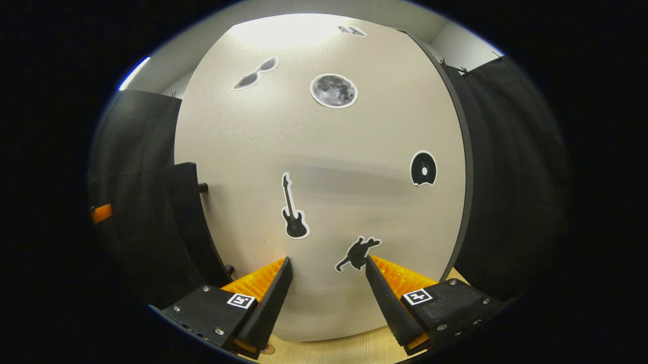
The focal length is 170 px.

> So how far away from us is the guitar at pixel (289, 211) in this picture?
13.9 cm.
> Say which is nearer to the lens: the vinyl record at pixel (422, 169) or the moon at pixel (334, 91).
The moon.
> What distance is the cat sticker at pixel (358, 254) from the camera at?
15.4 cm.
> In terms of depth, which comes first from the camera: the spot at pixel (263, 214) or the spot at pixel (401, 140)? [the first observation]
The spot at pixel (263, 214).
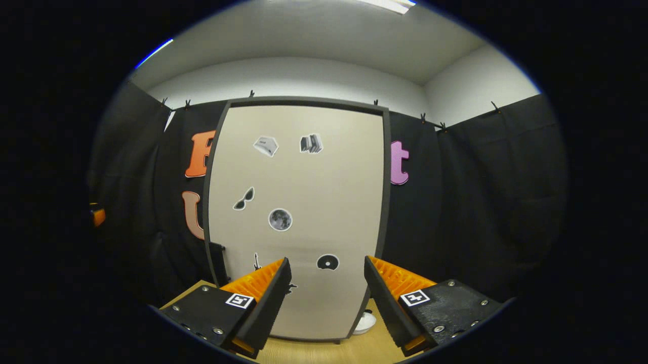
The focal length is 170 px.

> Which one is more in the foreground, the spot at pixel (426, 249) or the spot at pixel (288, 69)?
The spot at pixel (426, 249).
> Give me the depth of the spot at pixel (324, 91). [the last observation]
116.2 cm.
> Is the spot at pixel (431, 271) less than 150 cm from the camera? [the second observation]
Yes.
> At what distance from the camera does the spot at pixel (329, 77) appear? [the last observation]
117.3 cm.
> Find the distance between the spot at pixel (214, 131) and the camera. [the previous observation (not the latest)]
12.1 cm.
